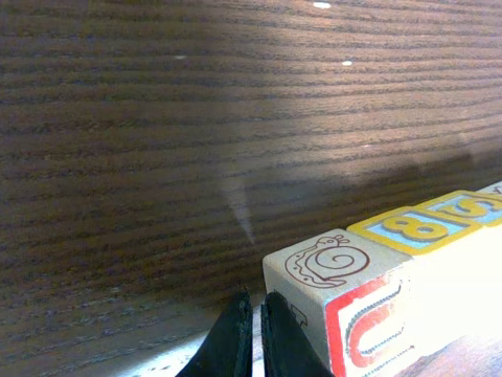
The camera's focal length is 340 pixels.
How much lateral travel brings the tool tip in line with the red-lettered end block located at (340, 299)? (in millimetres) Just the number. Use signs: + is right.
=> +20
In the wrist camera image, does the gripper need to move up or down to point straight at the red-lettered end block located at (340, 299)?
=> up
